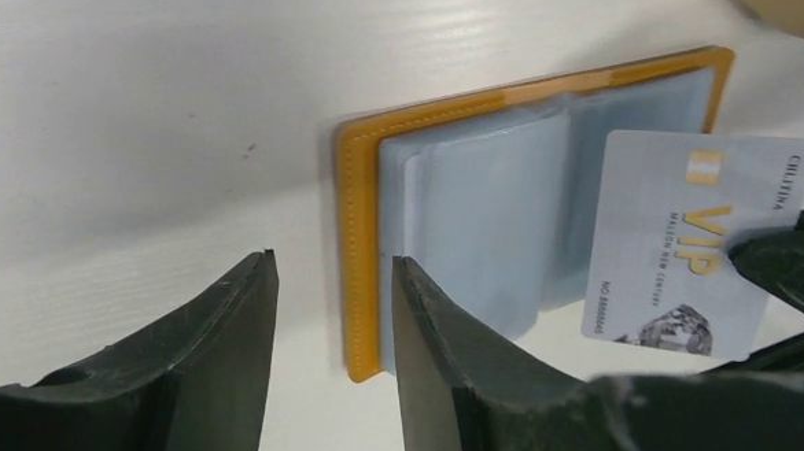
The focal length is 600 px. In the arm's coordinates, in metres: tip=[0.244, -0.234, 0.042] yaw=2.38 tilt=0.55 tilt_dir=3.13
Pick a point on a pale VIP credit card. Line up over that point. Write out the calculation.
Pale VIP credit card: pixel (699, 191)
Going straight down, the gripper lands at: (290, 199)
Offset right in the picture ≈ 0.110 m
Offset up in the picture ≈ 0.004 m
Picture right, in the arm's axes = (cos(yaw), sin(yaw)) = (cos(2.38), sin(2.38)) = (-0.724, 0.690)
Picture up, in the arm's axes = (-sin(yaw), cos(yaw)) = (-0.690, -0.724)
Move = offset right × picture right + offset up × picture up = 0.110 × (-0.724, 0.690) + 0.004 × (-0.690, -0.724) = (-0.082, 0.073) m
New position = tip + move = (0.244, -0.234) + (-0.082, 0.073) = (0.162, -0.161) m
Length of the move = √((-0.082)² + 0.073²) = 0.110 m
Lined up to begin with (within 0.02 m)? 0.110 ≥ 0.02, so no
